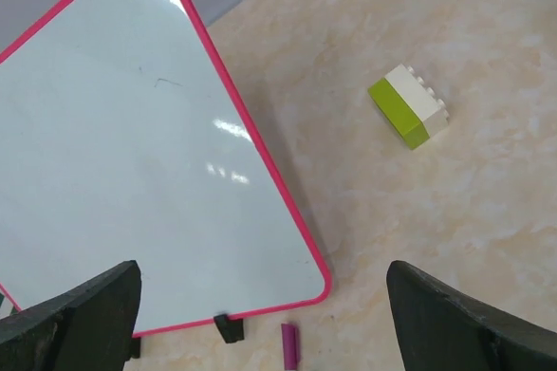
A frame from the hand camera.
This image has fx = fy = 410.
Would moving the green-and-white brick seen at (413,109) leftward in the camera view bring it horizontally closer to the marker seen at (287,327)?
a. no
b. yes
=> b
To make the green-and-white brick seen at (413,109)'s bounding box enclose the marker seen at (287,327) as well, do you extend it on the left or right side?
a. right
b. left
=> b
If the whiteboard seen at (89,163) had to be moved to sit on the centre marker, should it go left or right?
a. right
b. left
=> a
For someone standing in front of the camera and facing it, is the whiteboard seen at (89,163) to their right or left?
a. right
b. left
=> a
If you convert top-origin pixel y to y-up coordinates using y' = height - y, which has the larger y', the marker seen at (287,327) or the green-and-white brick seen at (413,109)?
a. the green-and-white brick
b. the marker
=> a
